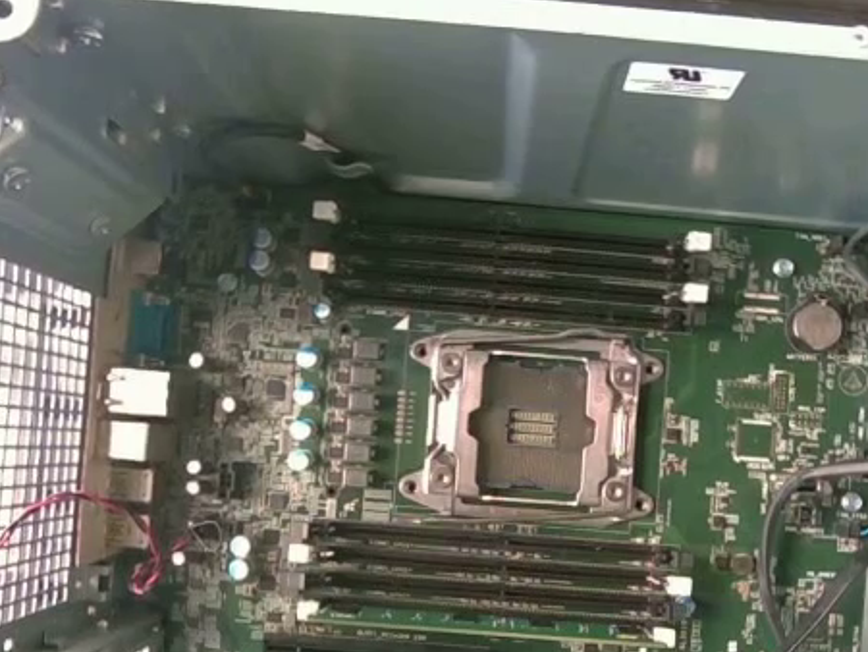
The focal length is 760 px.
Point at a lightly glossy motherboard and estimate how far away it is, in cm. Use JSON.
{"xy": [490, 436], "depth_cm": 31.1}
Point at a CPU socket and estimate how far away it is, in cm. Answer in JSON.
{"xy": [533, 413], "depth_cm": 31.2}
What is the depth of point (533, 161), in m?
0.27
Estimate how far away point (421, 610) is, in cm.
31.0
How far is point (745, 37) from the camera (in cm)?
16.9
